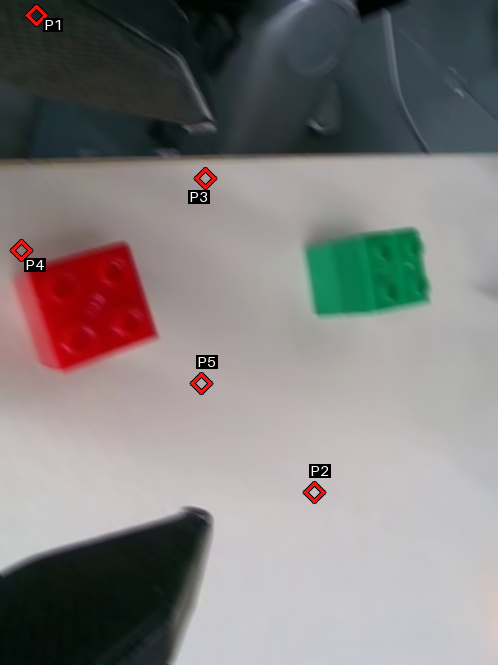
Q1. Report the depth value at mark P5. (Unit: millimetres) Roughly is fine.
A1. 215mm

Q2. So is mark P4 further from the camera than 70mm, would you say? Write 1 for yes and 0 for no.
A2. 1

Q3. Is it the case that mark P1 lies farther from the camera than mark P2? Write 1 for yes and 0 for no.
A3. 0

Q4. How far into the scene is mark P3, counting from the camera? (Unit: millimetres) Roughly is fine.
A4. 213mm

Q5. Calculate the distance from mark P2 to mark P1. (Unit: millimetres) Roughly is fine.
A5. 218mm

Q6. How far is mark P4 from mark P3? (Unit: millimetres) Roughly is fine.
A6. 76mm

